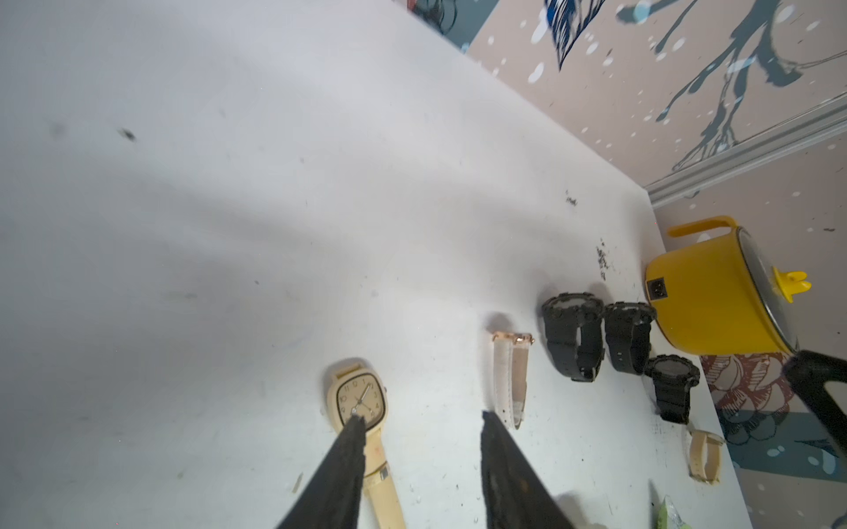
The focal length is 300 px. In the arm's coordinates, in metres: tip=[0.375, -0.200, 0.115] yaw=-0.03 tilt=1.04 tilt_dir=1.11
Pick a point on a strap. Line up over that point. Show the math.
Strap: pixel (384, 495)
Spot straight below the gripper: (322, 418)
Gap right in the image ≈ 0.038 m
Gap up in the image ≈ -0.037 m
Image right, in the arm's axes = (cos(yaw), sin(yaw)) = (cos(-0.03), sin(-0.03)) = (1.000, -0.030)
Image up, in the arm's axes = (-sin(yaw), cos(yaw)) = (0.030, 1.000)
Move = gap right × image right + gap up × image up = 0.038 × (1.000, -0.030) + (-0.037) × (0.030, 1.000) = (0.037, -0.038) m
New position = tip + move = (0.375, -0.200) + (0.037, -0.038) = (0.412, -0.238) m
Length of the move = √(0.037² + (-0.038)²) = 0.053 m
Lined up to begin with (within 0.02 m)? 0.053 ≥ 0.02, so no
